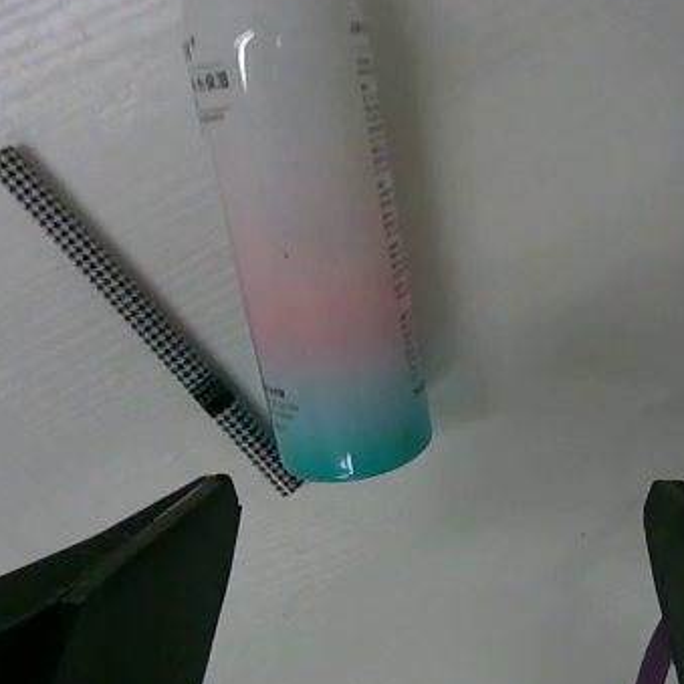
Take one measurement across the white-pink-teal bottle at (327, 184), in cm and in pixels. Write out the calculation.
True span ≈ 4.1 cm
Opposite edges: (224, 203), (390, 173)
Span in pixels = √((390 - 224)² + (203 - 173)²) = 169 px
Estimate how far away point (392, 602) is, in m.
0.275
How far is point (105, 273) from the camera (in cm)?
22.7
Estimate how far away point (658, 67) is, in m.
0.213
